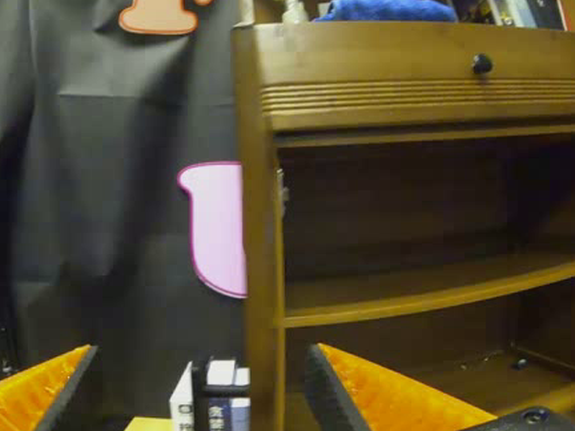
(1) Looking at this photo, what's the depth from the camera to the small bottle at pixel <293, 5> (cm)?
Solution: The small bottle at pixel <293, 5> sits about 62.1cm away.
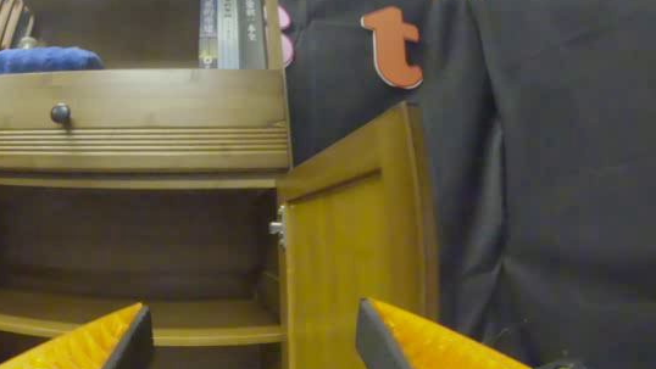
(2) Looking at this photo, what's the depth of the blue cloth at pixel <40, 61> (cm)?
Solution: The blue cloth at pixel <40, 61> sits about 40.9cm away.
